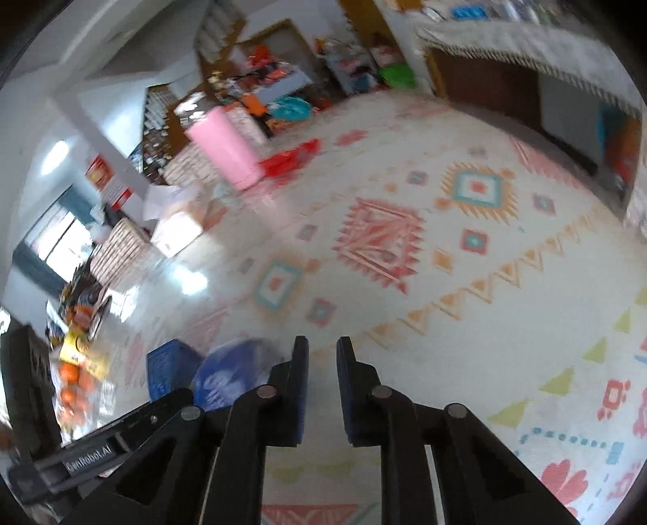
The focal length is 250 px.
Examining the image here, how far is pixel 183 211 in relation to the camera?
0.340 metres

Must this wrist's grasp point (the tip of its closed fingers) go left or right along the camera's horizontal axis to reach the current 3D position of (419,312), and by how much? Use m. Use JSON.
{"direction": "right", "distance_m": 0.056}

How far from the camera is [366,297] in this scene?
0.514 feet

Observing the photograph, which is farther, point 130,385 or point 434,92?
point 434,92

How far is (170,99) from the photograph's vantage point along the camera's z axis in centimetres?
310.8

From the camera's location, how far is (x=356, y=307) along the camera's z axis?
0.156m

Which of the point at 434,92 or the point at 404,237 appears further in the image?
the point at 434,92

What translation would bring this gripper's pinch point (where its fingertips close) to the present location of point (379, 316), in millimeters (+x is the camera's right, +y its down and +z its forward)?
(35, -14, 15)

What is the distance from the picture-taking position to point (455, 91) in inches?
38.47

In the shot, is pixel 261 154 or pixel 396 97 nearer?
pixel 396 97

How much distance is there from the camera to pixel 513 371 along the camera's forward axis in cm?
8.7

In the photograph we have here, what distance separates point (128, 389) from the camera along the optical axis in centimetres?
24.7

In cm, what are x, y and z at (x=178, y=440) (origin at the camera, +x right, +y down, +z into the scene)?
(-4.1, 4.8, 5.3)

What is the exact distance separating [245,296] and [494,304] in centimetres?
19.6

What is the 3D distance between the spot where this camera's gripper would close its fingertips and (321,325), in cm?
3.3

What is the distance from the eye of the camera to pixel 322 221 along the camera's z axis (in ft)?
0.740

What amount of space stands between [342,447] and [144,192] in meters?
3.085

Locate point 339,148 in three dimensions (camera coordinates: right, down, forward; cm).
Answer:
(2.7, -18.0, 30.8)

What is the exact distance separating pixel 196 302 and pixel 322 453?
8.57 inches

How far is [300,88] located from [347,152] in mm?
2647

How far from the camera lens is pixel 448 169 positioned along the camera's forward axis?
18.5cm

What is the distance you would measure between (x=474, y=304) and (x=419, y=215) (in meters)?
0.084

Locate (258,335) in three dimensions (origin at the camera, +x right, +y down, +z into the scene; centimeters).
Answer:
(-4.7, 4.4, 18.4)

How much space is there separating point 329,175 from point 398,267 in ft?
0.545

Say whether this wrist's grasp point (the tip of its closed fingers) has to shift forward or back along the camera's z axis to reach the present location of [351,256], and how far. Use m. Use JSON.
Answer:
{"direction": "forward", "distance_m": 0.054}

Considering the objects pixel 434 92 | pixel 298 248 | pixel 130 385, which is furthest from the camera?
pixel 434 92

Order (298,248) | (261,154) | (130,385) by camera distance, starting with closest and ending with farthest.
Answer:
(298,248)
(130,385)
(261,154)
